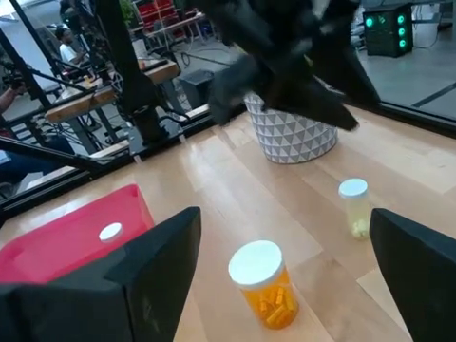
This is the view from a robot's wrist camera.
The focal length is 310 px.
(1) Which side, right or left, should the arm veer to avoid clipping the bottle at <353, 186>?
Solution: left
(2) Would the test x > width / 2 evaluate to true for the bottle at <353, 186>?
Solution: yes
